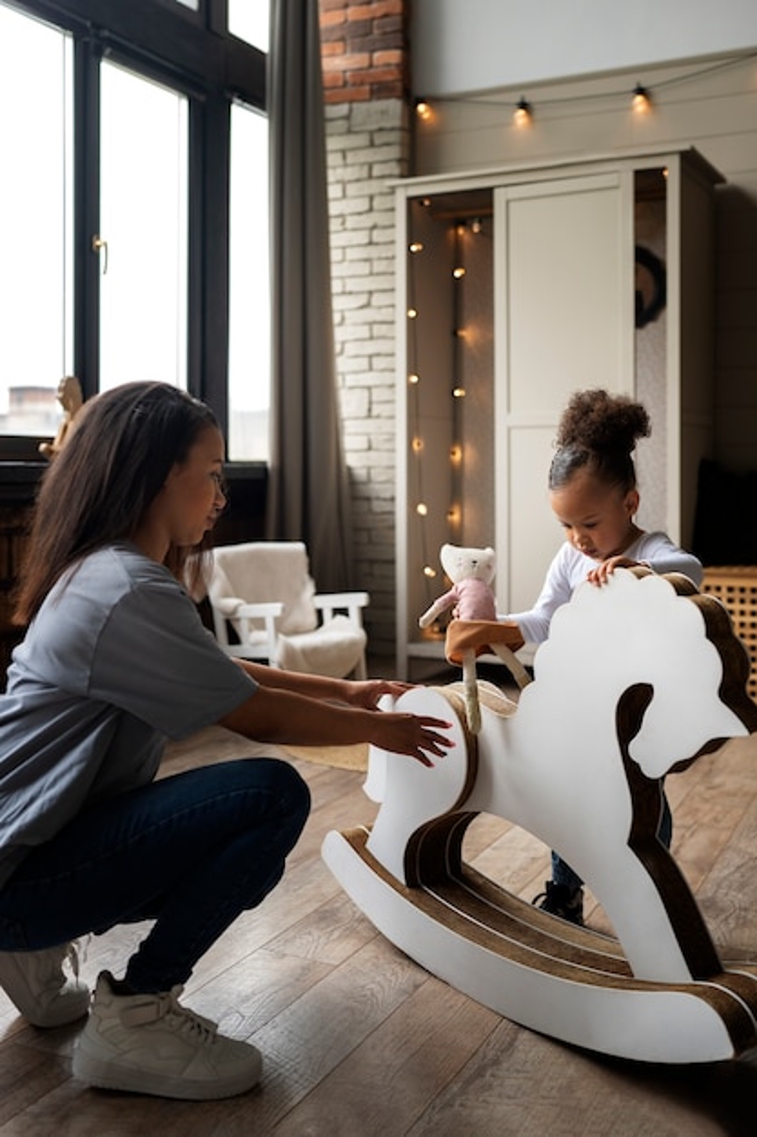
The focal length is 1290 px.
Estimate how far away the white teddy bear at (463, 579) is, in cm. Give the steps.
Endpoints: (456, 546), (456, 619)
Real size ≈ 14.7 cm
Apparent size = 619 − 546 = 73 px
Distance = focal length × real size / apparent size = 1290 × 14.7 / 73 = 259.8 cm
